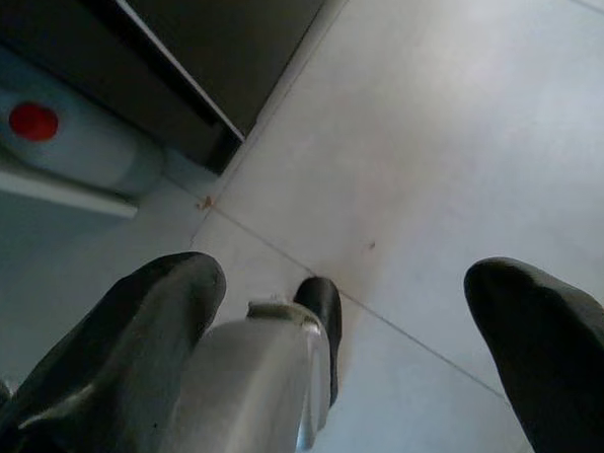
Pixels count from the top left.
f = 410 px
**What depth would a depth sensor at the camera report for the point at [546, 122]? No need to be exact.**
23 inches from the camera.

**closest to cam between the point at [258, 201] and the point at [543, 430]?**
That would be the point at [543, 430].

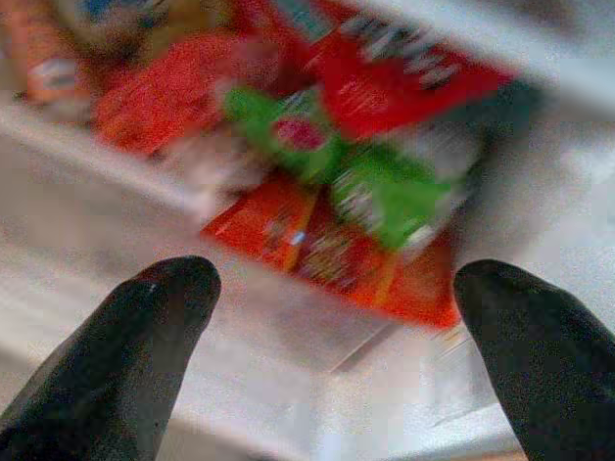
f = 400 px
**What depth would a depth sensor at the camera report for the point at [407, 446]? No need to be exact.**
10 inches from the camera.

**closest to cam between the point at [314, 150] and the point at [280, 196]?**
That would be the point at [314, 150].

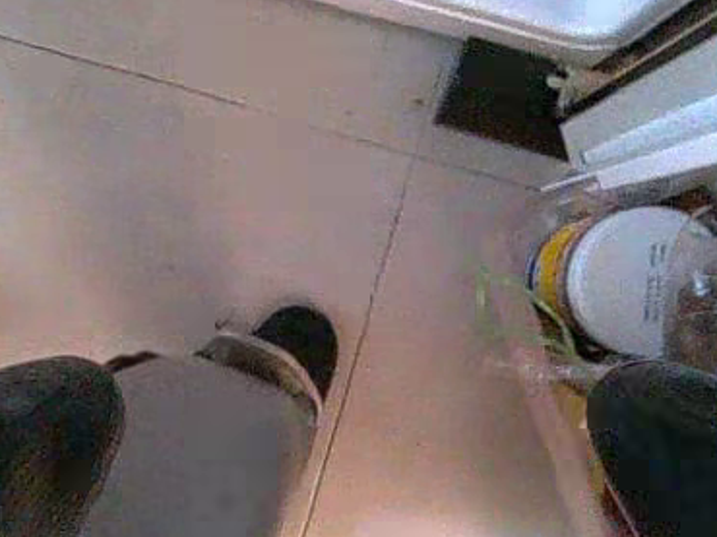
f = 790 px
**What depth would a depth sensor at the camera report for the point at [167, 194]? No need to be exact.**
23 inches from the camera.

